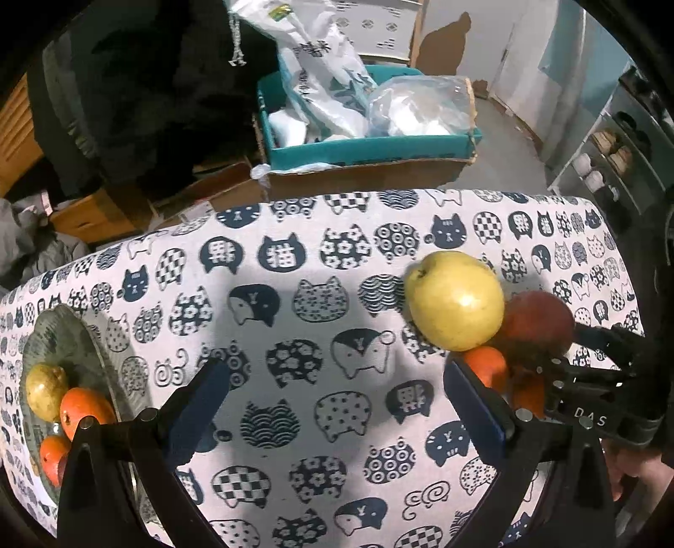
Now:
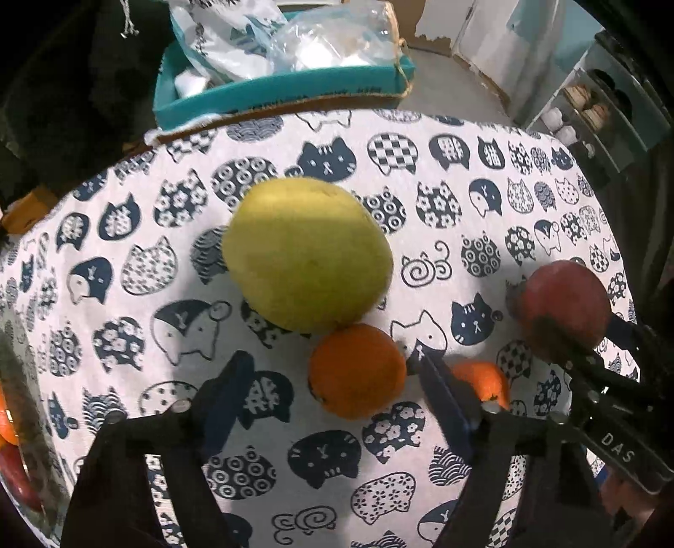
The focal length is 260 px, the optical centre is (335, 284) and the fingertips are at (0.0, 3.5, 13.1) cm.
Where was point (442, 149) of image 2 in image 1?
[516, 224]
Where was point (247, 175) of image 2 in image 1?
[399, 237]
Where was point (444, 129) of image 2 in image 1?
[517, 207]
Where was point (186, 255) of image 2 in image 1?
[355, 293]
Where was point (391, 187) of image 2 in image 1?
[486, 253]
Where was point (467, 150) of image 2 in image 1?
[531, 223]
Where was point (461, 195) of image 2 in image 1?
[527, 258]
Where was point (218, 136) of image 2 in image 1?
[372, 199]
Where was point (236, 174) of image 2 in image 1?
[392, 235]
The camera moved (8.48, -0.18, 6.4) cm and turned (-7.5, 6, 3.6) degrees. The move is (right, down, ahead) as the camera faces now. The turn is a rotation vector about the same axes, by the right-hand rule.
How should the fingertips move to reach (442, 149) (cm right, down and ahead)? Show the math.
Same point in image 1: (516, 224)
Lens distortion: too large to triangulate
Depth ≈ 17.5 cm
Right of the camera ≈ 8.6 cm
Down from the camera ≈ -10.8 cm
From the fingertips = (right, down, depth) − fingertips = (8.6, -10.8, 17.5) − (0.0, 3.5, 13.1) = (8.6, -14.3, 4.4) cm
Would the fingertips close on that exact spot? no
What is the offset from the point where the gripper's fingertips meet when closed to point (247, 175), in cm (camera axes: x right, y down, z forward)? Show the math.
Same point in image 1: (399, 237)
Lens distortion: too large to triangulate
Depth ≈ 14.8 cm
Right of the camera ≈ -5.6 cm
Down from the camera ≈ -6.9 cm
From the fingertips = (right, down, depth) − fingertips = (-5.6, -6.9, 14.8) − (0.0, 3.5, 13.1) = (-5.6, -10.4, 1.7) cm
Would the fingertips close on that exact spot? no
